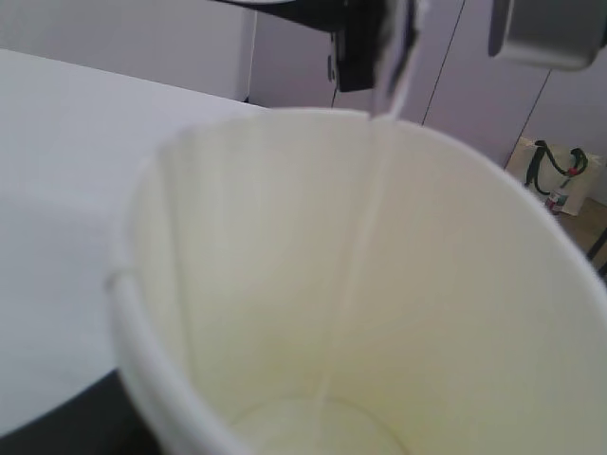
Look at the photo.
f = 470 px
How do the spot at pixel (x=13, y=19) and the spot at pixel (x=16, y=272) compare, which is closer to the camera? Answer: Pretty sure it's the spot at pixel (x=16, y=272).
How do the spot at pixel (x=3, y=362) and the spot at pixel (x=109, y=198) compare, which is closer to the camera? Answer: Pretty sure it's the spot at pixel (x=3, y=362).
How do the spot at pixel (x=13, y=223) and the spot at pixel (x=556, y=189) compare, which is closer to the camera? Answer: Pretty sure it's the spot at pixel (x=13, y=223).
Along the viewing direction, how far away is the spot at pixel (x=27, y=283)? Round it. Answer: Approximately 9 inches.
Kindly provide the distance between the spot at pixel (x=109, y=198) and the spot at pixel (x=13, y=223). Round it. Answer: Roughly 2 inches in a straight line.
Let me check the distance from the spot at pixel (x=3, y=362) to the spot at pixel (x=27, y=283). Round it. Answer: 2 inches or so.
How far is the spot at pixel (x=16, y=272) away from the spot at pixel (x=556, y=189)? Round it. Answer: About 79 inches.
